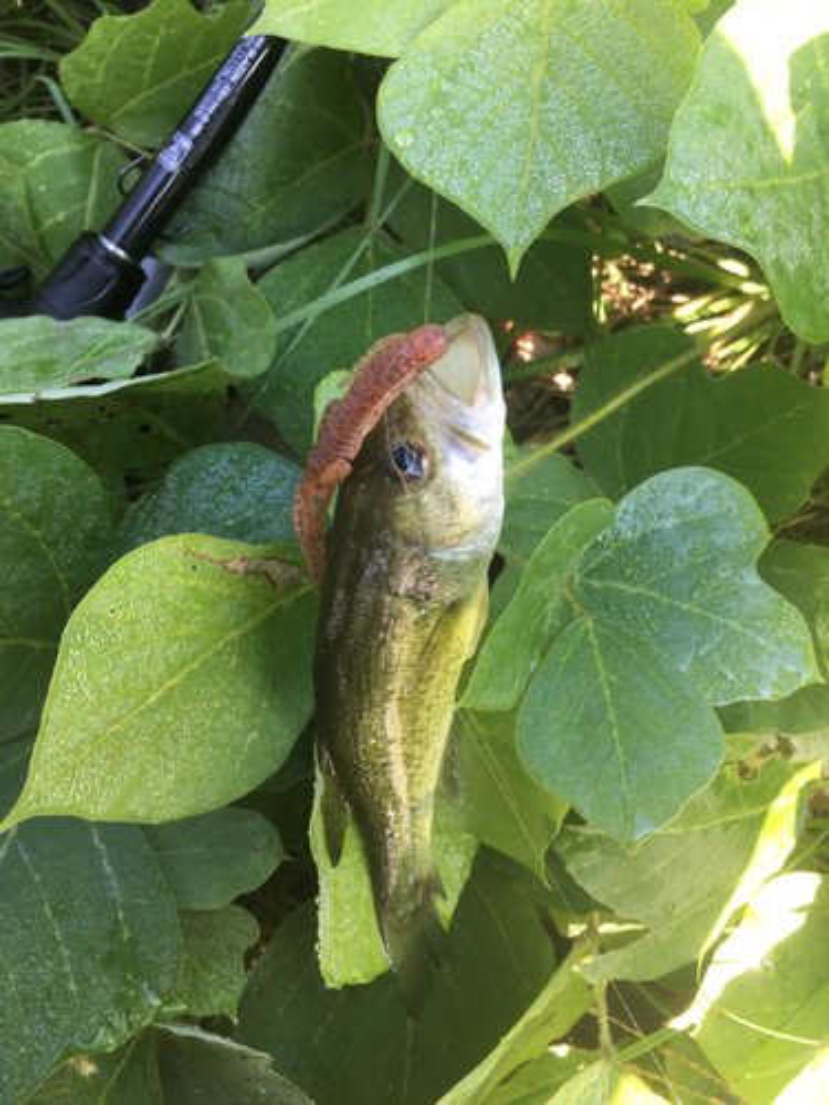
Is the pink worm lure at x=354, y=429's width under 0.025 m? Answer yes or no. Yes
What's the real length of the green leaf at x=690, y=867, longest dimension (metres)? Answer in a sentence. The length of the green leaf at x=690, y=867 is about 0.124 m.
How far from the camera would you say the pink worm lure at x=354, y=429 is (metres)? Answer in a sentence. The depth of the pink worm lure at x=354, y=429 is 0.371 m.
